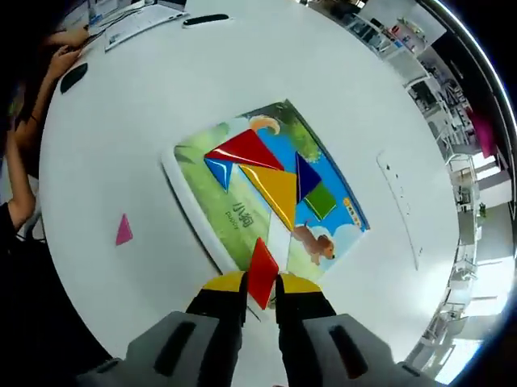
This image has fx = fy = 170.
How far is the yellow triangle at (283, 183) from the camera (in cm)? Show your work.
True span ≈ 4.3 cm
Edges: (264, 199), (296, 174)
Span in pixels = √((296 − 264)² + (199 − 174)²) = 41 px
Depth = focal length × true span ÷ span in pixels = 170 × 4.3 ÷ 41 = 17.8 cm
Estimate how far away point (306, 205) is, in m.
0.173
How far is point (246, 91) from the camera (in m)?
0.215
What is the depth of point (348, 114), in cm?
25.8
